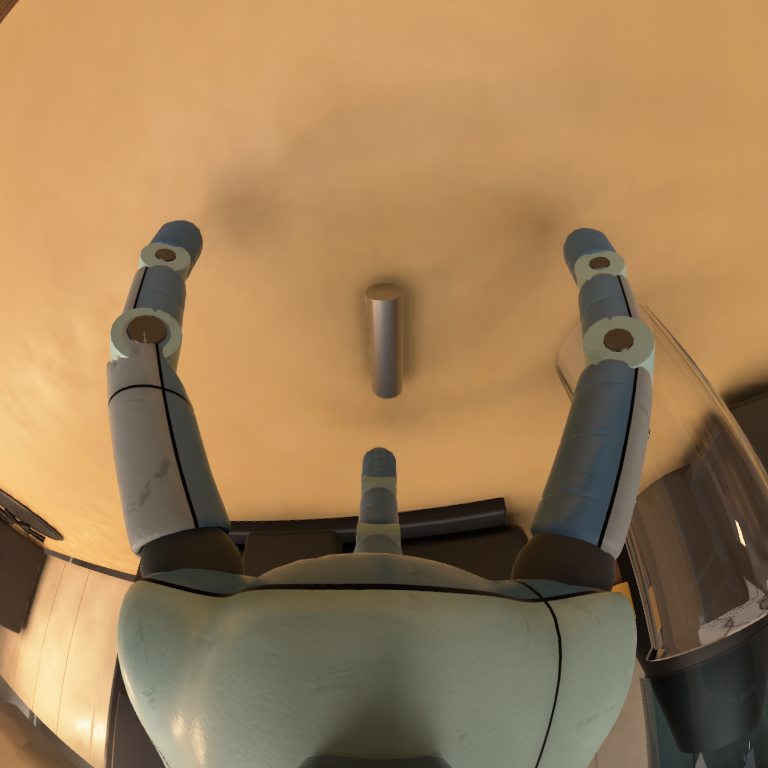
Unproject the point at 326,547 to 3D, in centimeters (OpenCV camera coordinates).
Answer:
(-5.1, 14.4, 28.6)

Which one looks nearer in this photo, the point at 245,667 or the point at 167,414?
the point at 245,667

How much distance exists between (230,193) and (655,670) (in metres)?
0.491

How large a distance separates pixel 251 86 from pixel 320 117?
0.030 metres

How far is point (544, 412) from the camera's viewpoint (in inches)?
8.20

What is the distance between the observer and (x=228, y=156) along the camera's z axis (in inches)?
4.28

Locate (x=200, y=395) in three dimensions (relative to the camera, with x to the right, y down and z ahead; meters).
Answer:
(-0.114, 0.007, 0.200)

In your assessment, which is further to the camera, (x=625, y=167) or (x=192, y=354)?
(x=192, y=354)

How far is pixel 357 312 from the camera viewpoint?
16.1cm

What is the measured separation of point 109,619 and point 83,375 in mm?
901

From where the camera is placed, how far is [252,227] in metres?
0.131

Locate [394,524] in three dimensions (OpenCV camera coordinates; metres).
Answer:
(0.004, 0.059, 0.140)

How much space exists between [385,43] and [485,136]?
5.1 cm

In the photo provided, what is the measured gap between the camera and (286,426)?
21.8 centimetres

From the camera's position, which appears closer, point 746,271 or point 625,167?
point 625,167

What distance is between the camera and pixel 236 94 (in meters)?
0.091

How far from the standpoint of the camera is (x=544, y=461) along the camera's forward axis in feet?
0.811

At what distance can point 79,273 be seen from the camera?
0.136m

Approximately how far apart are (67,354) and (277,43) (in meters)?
0.228

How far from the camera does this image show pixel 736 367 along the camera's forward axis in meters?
0.178

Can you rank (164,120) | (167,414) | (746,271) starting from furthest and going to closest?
(746,271) > (164,120) > (167,414)

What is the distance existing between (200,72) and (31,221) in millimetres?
131

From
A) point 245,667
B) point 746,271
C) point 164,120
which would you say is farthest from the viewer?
point 746,271
